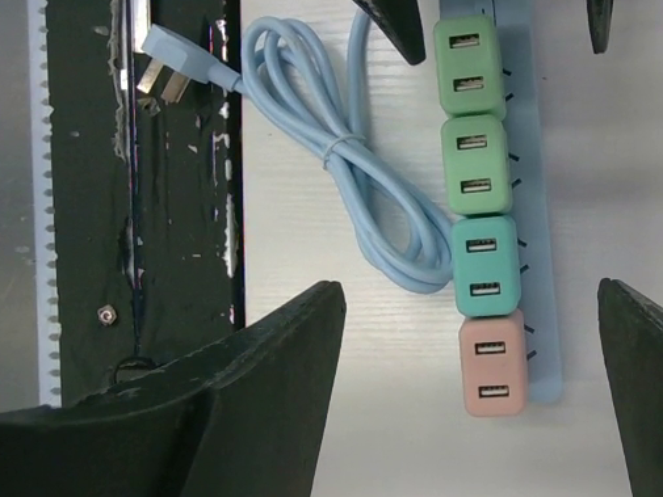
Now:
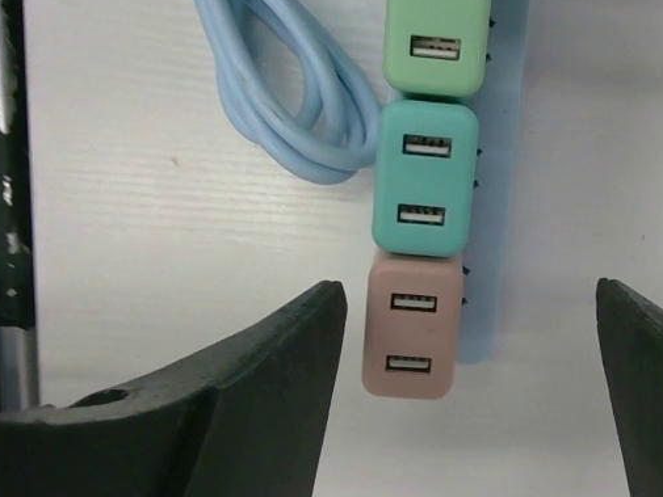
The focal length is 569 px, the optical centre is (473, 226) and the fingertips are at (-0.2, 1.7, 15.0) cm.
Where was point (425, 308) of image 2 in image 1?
[499, 351]
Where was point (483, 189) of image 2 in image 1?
[531, 272]
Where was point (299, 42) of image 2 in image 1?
[402, 203]
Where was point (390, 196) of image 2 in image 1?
[464, 280]
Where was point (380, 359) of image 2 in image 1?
[474, 390]
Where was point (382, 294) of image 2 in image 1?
[469, 345]
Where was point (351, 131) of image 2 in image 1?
[441, 256]
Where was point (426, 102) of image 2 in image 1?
[476, 219]
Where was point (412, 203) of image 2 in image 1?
[478, 283]
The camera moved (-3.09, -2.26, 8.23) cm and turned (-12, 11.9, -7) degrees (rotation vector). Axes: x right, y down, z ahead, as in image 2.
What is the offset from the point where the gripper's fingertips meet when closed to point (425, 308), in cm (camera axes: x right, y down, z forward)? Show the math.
In image 1: (499, 351)
Lens distortion: small
With the camera's turn undone = (499, 351) rotated by (12, -11.9, 7) degrees = (373, 226)
Disparity in y = 226 − 308 = -82 px
Pixels from centre = 226 − 226 = 0 px
Depth = (focal length × move down − pixels from centre × move ahead) ÷ disparity = (569 × (-2.26) − 0 × 8.23) ÷ (-82) = (-1285.94 − 0) ÷ (-82) = -1285.94 ÷ (-82) = 15.7 cm
Right of the camera = (x − centre x) × depth ÷ focal length = (425 − 473) × 15.7 ÷ 569 = -1.3 cm
Down from the camera = (y − centre y) × depth ÷ focal length = (308 − 226) × 15.7 ÷ 569 = 2.3 cm
Offset = (right, down, depth) − fingertips = (-1.3, 2.3, 15.7) − (-0.2, 1.7, 15.0) = (-1.1, 0.6, 0.7) cm
Is that point where the fingertips would close? yes
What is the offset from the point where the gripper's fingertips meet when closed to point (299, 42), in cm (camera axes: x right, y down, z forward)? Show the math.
In image 1: (402, 203)
Lens distortion: too large to triangulate
Depth by eye ≈ 18.0 cm
Right of the camera = (x − centre x) × depth ÷ focal length = (299 − 473) × 18.0 ÷ 569 = -5.5 cm
Down from the camera = (y − centre y) × depth ÷ focal length = (42 − 226) × 18.0 ÷ 569 = -5.8 cm
Offset = (right, down, depth) − fingertips = (-5.5, -5.8, 18.0) − (-0.2, 1.7, 15.0) = (-5.3, -7.5, 3.0) cm
Is that point where the fingertips would close? no
